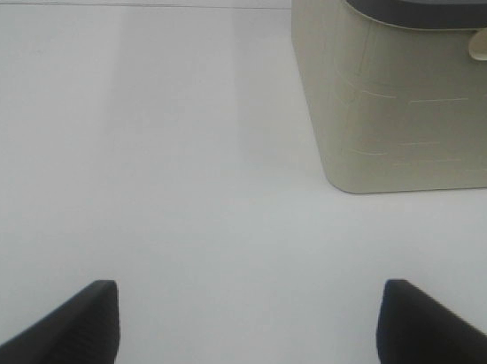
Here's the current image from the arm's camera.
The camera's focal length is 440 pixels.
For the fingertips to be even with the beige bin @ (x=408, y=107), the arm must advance 262mm.
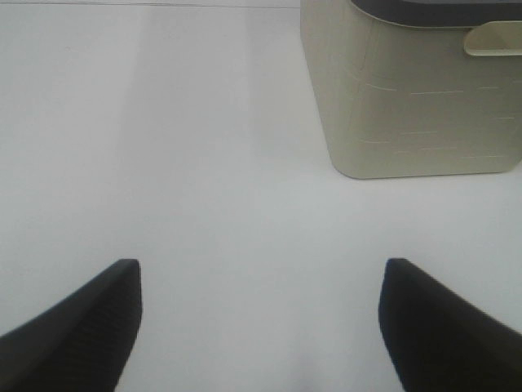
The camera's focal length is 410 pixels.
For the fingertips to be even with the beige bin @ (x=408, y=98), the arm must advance 261mm.
